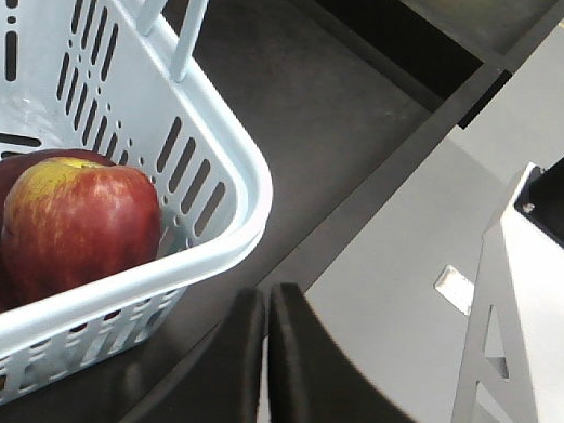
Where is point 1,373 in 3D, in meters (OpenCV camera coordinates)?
(-0.120, 0.069, 0.233)

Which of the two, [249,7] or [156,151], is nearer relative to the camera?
[156,151]

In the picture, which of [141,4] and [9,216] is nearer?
[9,216]

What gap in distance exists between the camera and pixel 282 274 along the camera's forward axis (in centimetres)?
34.4

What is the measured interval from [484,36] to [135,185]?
2.381ft

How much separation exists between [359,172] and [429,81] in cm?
22.2

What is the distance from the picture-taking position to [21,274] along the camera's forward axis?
24.2 cm

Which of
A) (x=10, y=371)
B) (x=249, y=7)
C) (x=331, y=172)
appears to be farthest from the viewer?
(x=249, y=7)

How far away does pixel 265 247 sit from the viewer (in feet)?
1.469

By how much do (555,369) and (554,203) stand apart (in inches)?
5.09

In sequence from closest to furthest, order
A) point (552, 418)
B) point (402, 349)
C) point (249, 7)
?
point (552, 418)
point (249, 7)
point (402, 349)

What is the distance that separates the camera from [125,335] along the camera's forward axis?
29.5 cm

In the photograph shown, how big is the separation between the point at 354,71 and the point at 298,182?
0.746 feet

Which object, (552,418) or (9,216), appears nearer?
(9,216)

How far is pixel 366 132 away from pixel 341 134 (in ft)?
0.114

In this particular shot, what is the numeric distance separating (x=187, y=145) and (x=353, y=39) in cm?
48.9

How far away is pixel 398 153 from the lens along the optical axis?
0.492 metres

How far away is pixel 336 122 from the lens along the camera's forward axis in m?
0.590

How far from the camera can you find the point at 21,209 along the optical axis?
0.785 ft

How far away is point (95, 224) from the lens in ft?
0.782

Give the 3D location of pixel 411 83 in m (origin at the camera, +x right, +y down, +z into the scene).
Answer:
(0.169, -0.166, 0.698)

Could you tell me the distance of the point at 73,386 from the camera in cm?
31.7

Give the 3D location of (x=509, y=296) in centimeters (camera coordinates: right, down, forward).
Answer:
(18.0, 6.8, 43.9)
